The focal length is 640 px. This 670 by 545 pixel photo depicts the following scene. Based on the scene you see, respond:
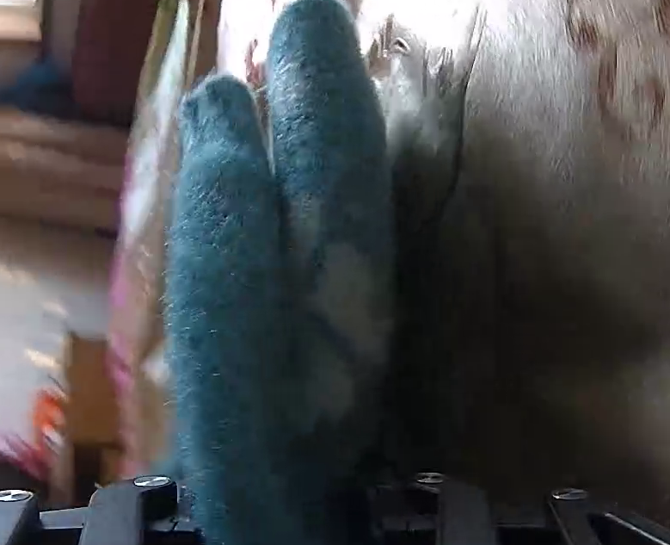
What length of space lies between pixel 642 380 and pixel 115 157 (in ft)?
8.08

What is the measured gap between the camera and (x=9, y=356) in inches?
84.70

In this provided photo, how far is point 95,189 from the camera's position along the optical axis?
7.764 feet

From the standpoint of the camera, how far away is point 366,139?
12.7 centimetres

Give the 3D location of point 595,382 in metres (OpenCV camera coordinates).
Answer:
(0.052, 0.021, 0.119)

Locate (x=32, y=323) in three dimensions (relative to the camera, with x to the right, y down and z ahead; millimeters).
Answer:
(-1160, 189, 2272)

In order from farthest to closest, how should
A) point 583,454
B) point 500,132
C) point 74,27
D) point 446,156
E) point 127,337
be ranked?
point 74,27 → point 127,337 → point 446,156 → point 500,132 → point 583,454

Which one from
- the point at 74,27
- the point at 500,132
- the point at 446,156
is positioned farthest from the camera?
the point at 74,27

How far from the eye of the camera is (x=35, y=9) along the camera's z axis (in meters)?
2.22

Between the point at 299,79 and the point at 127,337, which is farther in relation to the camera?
the point at 127,337

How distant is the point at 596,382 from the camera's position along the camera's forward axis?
0.392 feet

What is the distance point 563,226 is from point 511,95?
0.04 m

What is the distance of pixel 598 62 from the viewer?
122 mm

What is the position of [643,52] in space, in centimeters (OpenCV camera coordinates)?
(5.9, -4.2, 10.8)

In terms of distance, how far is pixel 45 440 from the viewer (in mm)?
1701

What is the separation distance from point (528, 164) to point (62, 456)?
165.5 cm

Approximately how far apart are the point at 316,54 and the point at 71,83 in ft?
7.97

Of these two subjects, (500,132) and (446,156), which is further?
(446,156)

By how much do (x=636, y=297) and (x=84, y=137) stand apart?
8.143 ft

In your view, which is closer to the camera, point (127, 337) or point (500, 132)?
point (500, 132)

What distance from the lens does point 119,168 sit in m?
2.36

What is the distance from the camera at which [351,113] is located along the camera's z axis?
12.7cm

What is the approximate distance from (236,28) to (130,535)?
1.666ft
